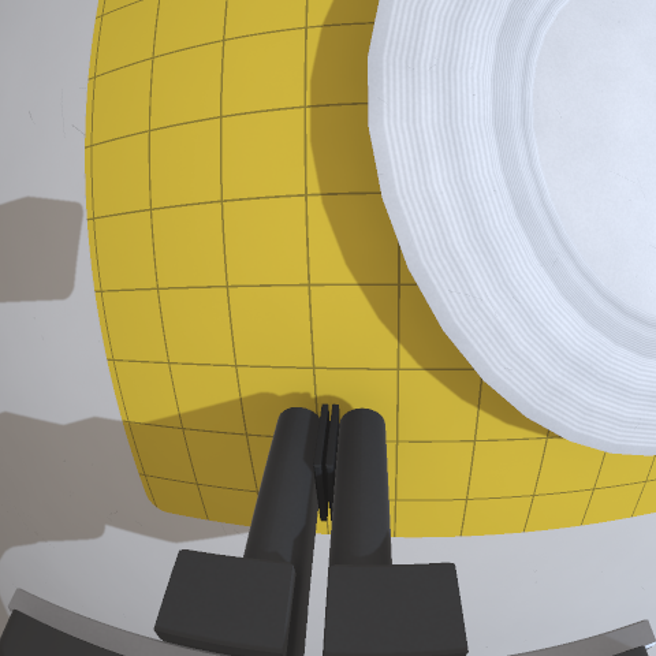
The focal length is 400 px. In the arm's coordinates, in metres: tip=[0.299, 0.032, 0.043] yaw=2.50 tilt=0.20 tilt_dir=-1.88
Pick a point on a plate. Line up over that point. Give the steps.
Plate: pixel (618, 202)
Where the gripper would land: (335, 422)
Gap right in the image: about 0.078 m
Gap up in the image: about 0.069 m
Image right, in the arm's axes = (cos(yaw), sin(yaw)) = (cos(2.50), sin(2.50)) = (-0.801, 0.598)
Image up, in the arm's axes = (-sin(yaw), cos(yaw)) = (-0.598, -0.801)
Move = gap right * image right + gap up * image up = 0.078 * (-0.801, 0.598) + 0.069 * (-0.598, -0.801) = (-0.104, -0.009) m
Goal = tip + move = (0.299, 0.032) + (-0.104, -0.009) = (0.195, 0.023) m
Length of the move = sqrt((-0.104)^2 + (-0.009)^2) = 0.104 m
Lined up before moving (within 0.02 m)? 0.104 >= 0.02, so no
